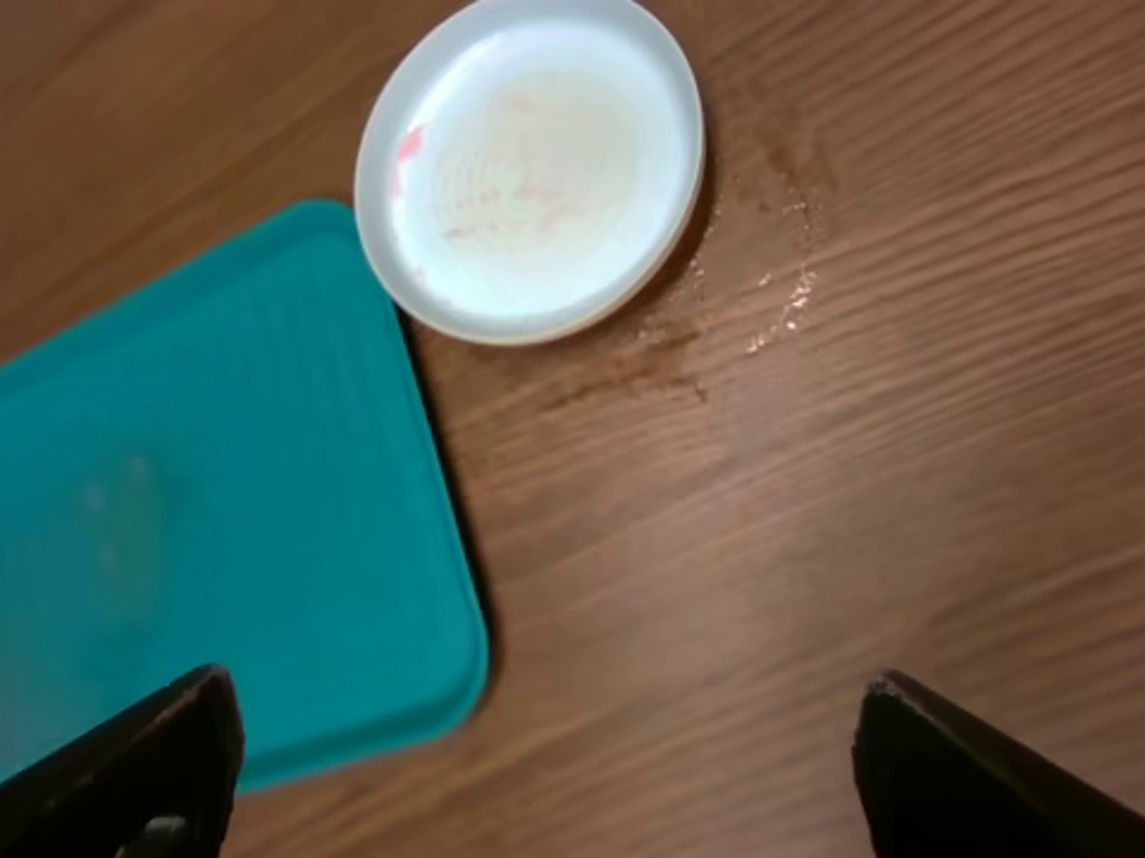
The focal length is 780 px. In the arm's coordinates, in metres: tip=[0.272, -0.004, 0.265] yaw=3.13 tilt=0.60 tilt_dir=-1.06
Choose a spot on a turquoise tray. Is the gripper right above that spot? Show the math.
Turquoise tray: pixel (172, 492)
Spot straight below the gripper: (741, 551)
Gap right in the image ≈ -0.337 m
Gap up in the image ≈ 0.024 m
Image right, in the arm's axes = (cos(yaw), sin(yaw)) = (cos(3.13), sin(3.13)) = (-1.000, 0.012)
Image up, in the arm's axes = (-sin(yaw), cos(yaw)) = (-0.012, -1.000)
Move = gap right × image right + gap up × image up = -0.337 × (-1.000, 0.012) + 0.024 × (-0.012, -1.000) = (0.337, -0.028) m
New position = tip + move = (0.272, -0.004) + (0.337, -0.028) = (0.609, -0.032) m
Length of the move = √(0.337² + (-0.028)²) = 0.338 m
Lined up (within 0.02 m)? 0.338 ≥ 0.02, so no
